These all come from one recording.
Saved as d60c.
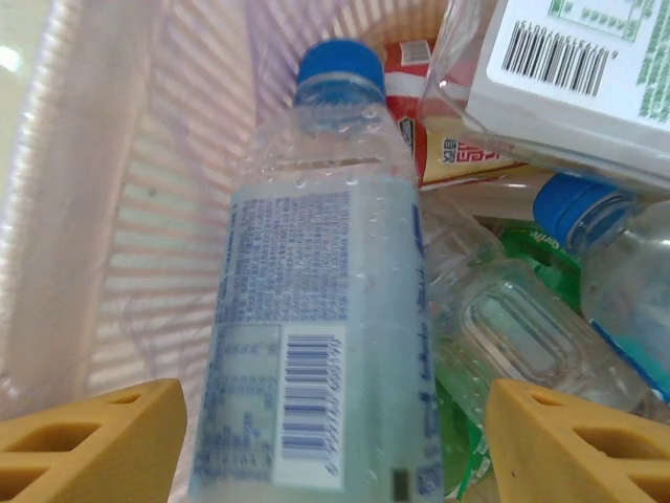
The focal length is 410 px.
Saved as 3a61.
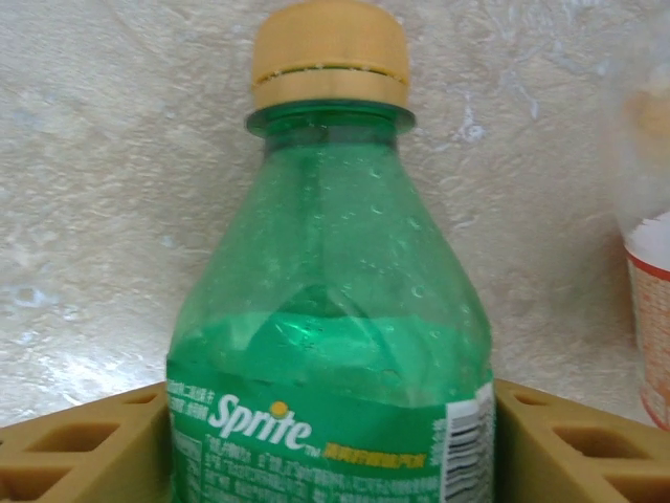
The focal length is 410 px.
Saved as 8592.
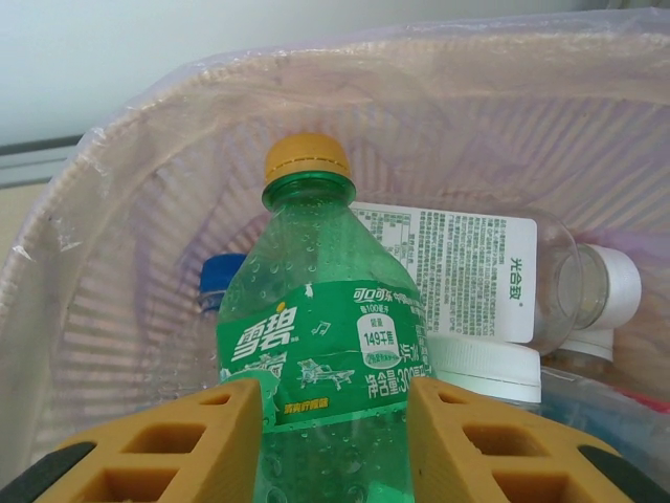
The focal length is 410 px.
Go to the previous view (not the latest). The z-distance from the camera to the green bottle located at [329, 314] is 5.9 centimeters.
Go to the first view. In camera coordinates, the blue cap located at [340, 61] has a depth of 13.7 centimeters.
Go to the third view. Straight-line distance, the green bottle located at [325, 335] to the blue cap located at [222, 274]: 9.3 centimeters.
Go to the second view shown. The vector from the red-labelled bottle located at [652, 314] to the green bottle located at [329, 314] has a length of 7.6 centimeters.
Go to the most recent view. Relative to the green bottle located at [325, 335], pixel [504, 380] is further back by 5.1 centimeters.
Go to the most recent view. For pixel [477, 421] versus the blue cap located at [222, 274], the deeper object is the blue cap located at [222, 274].
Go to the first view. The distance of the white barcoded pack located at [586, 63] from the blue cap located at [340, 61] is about 7.3 centimeters.
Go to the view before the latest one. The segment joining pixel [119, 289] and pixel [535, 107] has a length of 11.6 centimeters.
